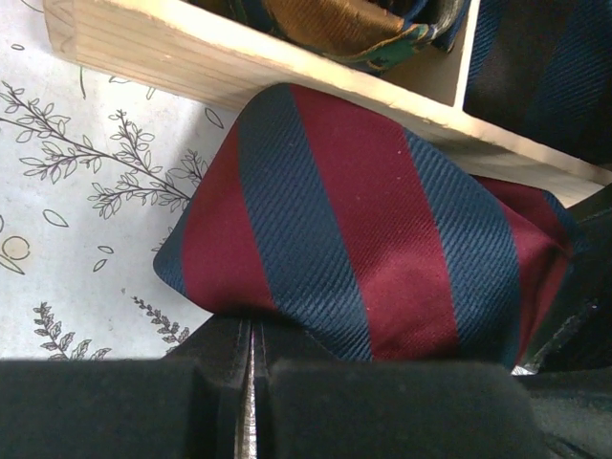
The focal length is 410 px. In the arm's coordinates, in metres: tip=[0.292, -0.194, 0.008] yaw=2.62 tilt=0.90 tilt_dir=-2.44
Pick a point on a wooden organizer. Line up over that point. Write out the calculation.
Wooden organizer: at (159, 42)
Where the gripper would land: (255, 285)
Gap right in the image: about -0.039 m
Gap up in the image: about 0.068 m
Image right, in the arm's axes = (cos(yaw), sin(yaw)) = (cos(2.62), sin(2.62)) = (-0.867, 0.498)
Image up, in the arm's axes = (-sin(yaw), cos(yaw)) = (-0.498, -0.867)
Move = gap right * image right + gap up * image up = -0.039 * (-0.867, 0.498) + 0.068 * (-0.498, -0.867) = (0.000, -0.078) m
Target = tip + move = (0.292, -0.194) + (0.000, -0.078) = (0.292, -0.272) m
Length of the move = sqrt(0.000^2 + (-0.078)^2) = 0.078 m
Lined up before moving (within 0.02 m)? 0.078 >= 0.02, so no
